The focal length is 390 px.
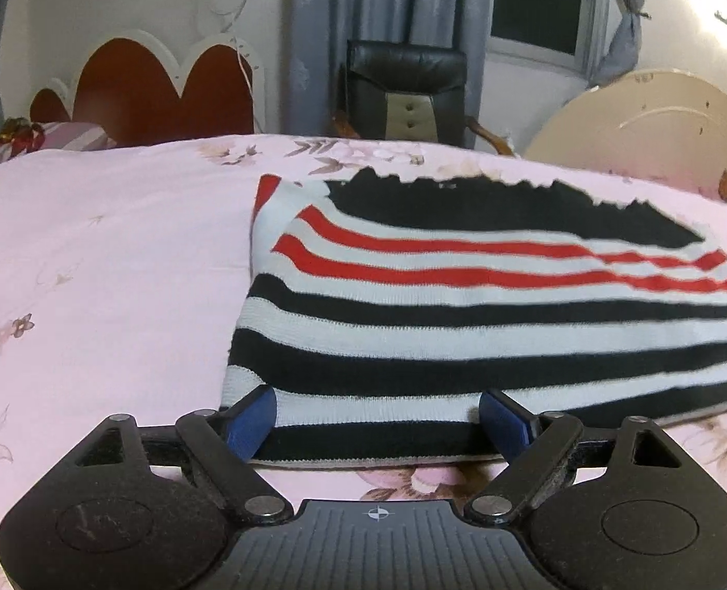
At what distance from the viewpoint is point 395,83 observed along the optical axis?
1204mm

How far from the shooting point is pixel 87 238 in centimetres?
27.3

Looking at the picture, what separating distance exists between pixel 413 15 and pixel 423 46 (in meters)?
0.157

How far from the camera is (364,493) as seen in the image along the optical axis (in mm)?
134

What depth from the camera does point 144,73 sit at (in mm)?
1289

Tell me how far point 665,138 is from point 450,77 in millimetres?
1205

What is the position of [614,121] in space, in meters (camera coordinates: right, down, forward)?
(1.159, -0.824, 1.392)

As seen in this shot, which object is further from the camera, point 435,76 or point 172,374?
point 435,76

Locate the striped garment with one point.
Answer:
[482,305]

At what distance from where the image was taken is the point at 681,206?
43.7 centimetres

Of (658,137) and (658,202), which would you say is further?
(658,137)

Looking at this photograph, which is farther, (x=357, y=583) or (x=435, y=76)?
(x=435, y=76)

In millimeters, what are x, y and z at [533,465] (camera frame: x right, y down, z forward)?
(37, 37, 73)

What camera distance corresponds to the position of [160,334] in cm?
19.1

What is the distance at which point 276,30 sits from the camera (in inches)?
50.27

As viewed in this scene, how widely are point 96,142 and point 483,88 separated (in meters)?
1.632

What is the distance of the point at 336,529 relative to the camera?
5.7cm

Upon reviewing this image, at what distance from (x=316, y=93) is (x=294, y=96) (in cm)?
8.7
